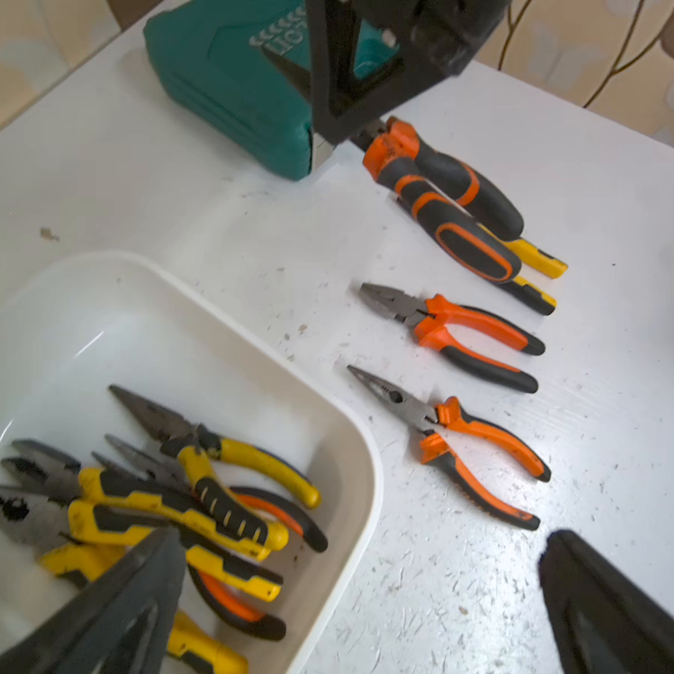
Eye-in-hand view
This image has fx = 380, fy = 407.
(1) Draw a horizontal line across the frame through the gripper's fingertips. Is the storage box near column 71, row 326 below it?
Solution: No.
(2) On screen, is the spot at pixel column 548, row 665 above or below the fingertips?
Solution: In the photo, the spot at pixel column 548, row 665 is below the fingertips.
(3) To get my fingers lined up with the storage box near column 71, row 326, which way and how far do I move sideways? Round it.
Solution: Looks like 0.21 metres left.
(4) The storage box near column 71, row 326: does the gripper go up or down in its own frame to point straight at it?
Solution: Shift down.
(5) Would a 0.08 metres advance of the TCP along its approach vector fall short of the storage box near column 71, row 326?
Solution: Yes.
